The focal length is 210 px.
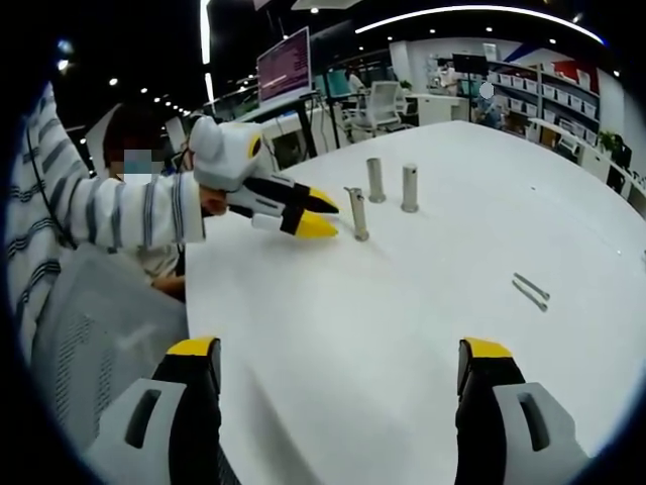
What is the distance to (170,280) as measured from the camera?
499 mm

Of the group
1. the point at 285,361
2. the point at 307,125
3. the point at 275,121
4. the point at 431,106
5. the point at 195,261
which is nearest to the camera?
the point at 285,361

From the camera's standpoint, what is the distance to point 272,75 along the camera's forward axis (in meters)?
0.579

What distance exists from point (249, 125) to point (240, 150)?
35 mm

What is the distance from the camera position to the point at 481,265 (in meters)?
0.188

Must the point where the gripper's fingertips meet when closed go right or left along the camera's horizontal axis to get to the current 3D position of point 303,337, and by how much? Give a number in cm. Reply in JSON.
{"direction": "left", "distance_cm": 3.0}

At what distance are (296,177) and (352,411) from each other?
440 millimetres

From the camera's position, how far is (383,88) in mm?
1791

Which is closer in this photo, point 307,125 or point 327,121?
point 307,125

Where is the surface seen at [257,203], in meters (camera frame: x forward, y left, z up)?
(0.218, 0.081, 0.047)

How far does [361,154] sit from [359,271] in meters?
0.383

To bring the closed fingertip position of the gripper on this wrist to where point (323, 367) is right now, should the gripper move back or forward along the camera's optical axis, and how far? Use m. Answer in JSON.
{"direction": "forward", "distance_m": 0.024}

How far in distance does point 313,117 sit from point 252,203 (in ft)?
6.401

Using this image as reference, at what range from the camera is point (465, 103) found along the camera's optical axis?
2.499m

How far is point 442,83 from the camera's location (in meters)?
2.892

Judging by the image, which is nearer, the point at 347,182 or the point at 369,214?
the point at 369,214

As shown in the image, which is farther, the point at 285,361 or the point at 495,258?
the point at 495,258

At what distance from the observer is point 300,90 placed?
0.524 metres

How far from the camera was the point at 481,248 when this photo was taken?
205 mm

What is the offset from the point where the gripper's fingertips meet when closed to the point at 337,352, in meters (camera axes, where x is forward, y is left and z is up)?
(0.032, 0.001, -0.023)

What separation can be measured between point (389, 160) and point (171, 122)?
567.3 centimetres

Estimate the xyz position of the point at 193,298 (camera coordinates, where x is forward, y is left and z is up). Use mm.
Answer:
(229, 182, -67)

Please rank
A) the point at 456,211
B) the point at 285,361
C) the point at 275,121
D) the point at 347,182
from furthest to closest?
the point at 275,121 → the point at 347,182 → the point at 456,211 → the point at 285,361

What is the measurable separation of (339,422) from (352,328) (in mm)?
81

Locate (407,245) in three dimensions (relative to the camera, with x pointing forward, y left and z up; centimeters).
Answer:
(23.4, -8.4, 0.2)

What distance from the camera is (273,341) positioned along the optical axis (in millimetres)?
174

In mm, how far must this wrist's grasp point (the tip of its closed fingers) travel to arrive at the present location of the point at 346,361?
38
